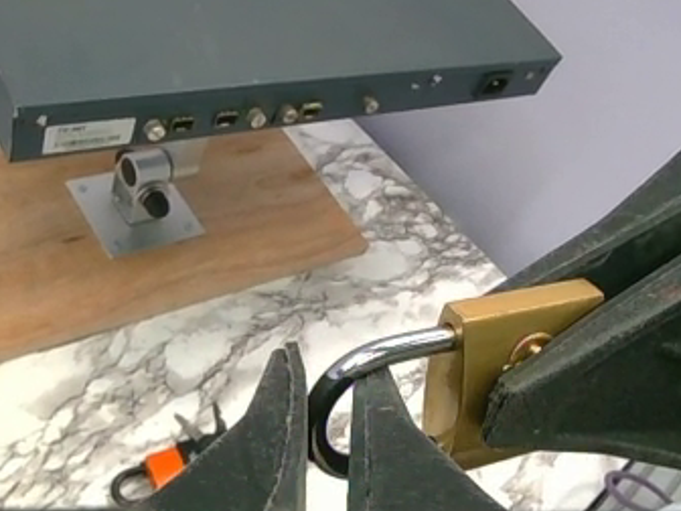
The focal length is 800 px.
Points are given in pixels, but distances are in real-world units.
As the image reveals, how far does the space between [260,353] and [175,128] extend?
12.44 inches

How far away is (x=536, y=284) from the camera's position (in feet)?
0.495

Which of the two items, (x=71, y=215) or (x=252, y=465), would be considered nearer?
(x=252, y=465)

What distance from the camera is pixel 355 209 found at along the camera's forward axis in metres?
0.917

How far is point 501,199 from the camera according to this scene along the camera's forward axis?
0.953 metres

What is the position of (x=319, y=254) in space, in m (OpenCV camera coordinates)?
(-0.022, -0.001, 0.837)

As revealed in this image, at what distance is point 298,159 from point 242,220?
131 mm

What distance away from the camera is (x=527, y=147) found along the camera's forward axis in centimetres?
90.6

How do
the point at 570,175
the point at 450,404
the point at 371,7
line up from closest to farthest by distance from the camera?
1. the point at 450,404
2. the point at 371,7
3. the point at 570,175

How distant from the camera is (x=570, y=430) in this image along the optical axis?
0.143 metres

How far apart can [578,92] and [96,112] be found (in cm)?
57.0

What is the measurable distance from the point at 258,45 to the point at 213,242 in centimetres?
32.1

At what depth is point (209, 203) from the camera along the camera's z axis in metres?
0.824

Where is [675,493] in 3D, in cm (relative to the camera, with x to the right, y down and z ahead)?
(32.7, 23.2, 75.0)

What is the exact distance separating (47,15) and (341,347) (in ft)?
1.406

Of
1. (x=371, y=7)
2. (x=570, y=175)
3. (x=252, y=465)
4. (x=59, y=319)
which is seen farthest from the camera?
(x=570, y=175)

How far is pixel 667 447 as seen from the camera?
0.500ft

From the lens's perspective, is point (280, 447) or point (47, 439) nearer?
point (280, 447)

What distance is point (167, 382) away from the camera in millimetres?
687

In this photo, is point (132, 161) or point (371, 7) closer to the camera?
point (371, 7)

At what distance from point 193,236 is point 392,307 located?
0.217 m

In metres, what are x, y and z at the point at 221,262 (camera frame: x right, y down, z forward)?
(-0.115, 0.007, 0.783)

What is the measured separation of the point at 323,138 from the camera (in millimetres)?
979
